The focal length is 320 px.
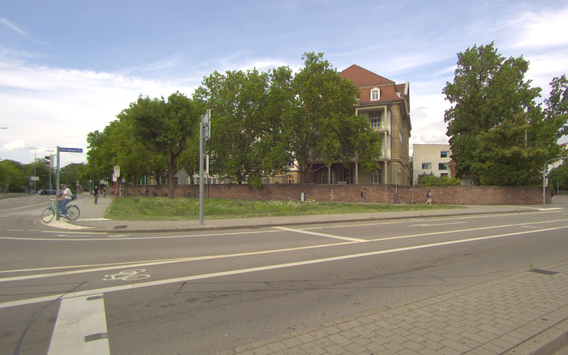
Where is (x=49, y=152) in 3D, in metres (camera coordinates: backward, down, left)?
(-15.42, -1.15, 11.42)

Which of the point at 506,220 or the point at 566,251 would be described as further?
the point at 506,220

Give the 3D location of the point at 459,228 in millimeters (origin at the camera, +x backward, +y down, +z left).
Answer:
(-13068, 2034, -7197)

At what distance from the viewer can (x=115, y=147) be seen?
58284 millimetres

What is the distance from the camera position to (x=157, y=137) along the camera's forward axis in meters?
28.6

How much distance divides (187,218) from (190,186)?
3994 cm

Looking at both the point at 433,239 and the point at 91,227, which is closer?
the point at 433,239

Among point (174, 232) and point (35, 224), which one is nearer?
point (174, 232)

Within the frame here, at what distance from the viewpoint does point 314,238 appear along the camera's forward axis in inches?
417

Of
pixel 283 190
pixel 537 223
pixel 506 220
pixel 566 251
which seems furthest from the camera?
pixel 283 190

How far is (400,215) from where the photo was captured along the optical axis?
2089 cm

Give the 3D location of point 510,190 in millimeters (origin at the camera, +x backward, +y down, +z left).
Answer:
(-40444, 1585, -28668)

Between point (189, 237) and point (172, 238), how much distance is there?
0.58m

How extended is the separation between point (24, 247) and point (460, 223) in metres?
16.7

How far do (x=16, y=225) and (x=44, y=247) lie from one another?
20.1 ft

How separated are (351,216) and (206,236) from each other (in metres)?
10.1

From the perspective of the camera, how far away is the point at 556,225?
14.1 meters

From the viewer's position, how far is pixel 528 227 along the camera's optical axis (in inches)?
531

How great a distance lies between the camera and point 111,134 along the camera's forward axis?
2266 inches

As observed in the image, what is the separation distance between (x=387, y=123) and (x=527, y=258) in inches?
1866

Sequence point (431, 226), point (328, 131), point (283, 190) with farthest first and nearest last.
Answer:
point (283, 190)
point (328, 131)
point (431, 226)

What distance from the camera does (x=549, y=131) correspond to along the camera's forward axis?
129 ft

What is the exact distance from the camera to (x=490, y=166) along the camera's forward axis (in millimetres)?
39867
